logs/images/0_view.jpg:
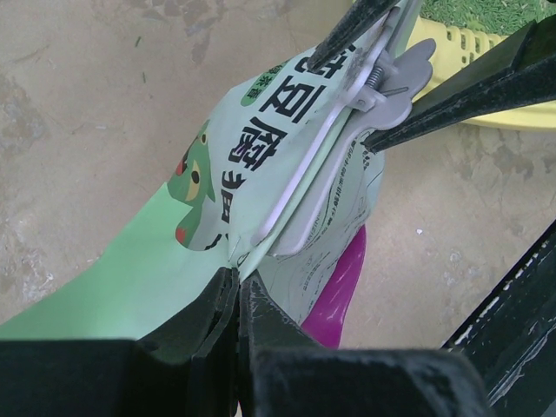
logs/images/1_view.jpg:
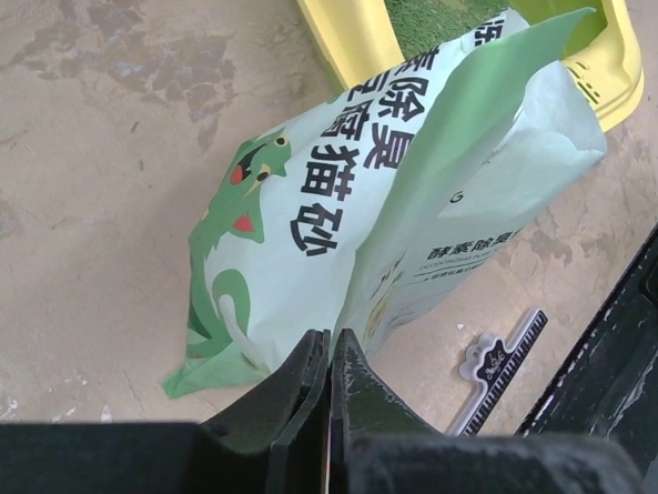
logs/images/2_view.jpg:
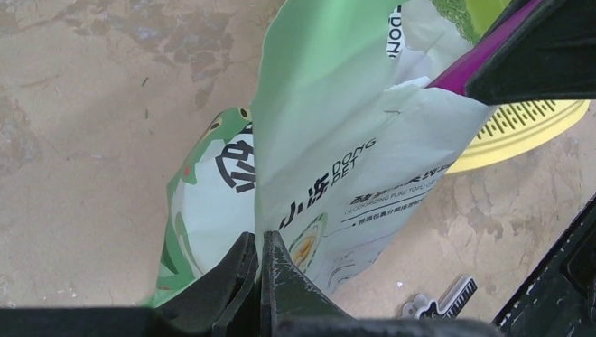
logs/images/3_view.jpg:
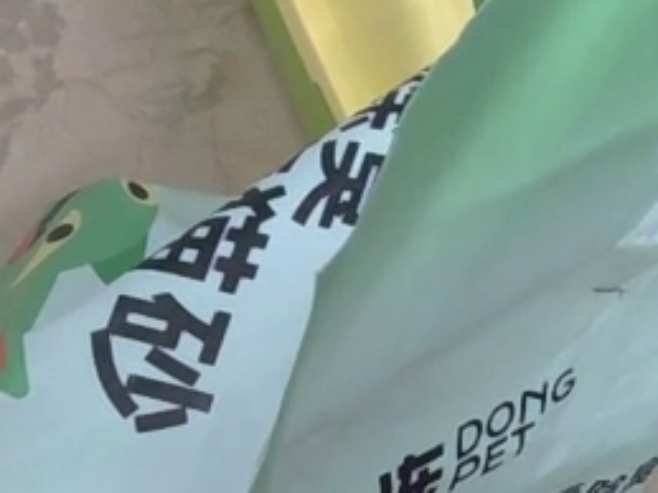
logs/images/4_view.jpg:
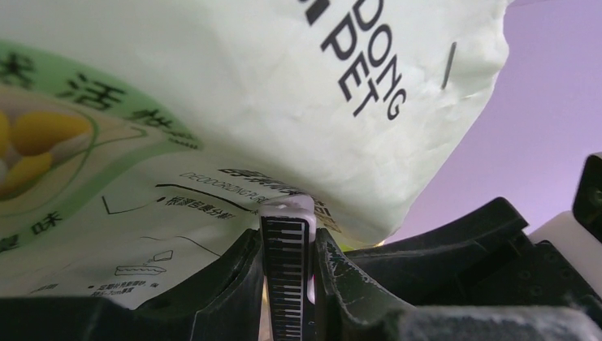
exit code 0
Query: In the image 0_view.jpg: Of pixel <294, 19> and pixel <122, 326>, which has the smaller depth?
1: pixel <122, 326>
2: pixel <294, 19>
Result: 1
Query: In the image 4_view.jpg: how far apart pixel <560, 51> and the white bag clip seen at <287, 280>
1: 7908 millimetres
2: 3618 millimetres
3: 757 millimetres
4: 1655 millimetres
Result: 3
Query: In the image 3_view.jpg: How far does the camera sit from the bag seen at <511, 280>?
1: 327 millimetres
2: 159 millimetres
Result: 2
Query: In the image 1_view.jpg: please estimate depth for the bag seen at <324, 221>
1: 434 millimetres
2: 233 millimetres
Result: 2
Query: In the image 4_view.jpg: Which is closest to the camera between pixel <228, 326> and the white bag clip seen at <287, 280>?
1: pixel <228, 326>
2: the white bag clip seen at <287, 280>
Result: 1
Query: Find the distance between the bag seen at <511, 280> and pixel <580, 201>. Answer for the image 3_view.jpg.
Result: 14 millimetres.
